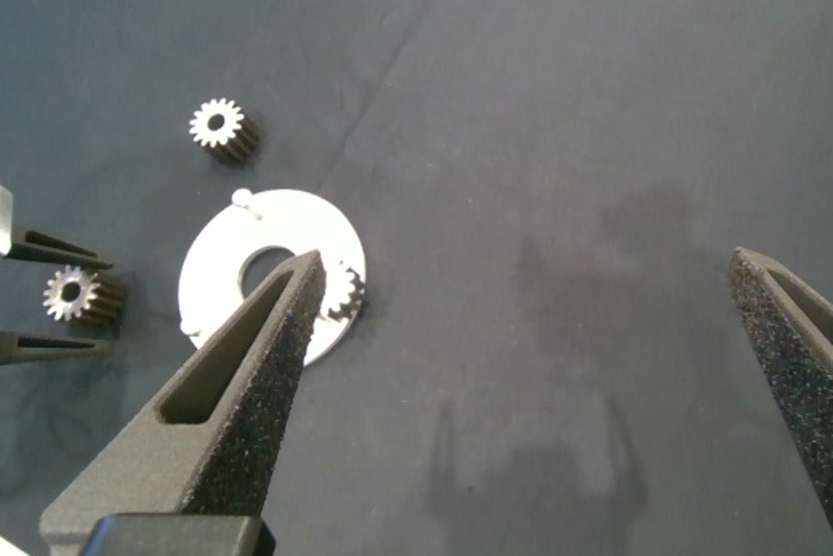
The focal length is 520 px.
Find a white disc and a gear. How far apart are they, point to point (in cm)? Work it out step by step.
White disc: pixel (276, 218), depth ≈ 38.8 cm
Gear: pixel (223, 128), depth ≈ 39.7 cm
Gap across the image ≈ 8.3 cm
Depth gap = 39.7 − 38.8 = 0.9 cm
Distance = √(gap across the image² + depth gap²) = √(8.3² + 0.9²) = 8.3 cm
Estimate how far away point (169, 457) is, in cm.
7.1
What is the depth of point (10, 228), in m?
0.288
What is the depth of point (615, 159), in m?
0.380
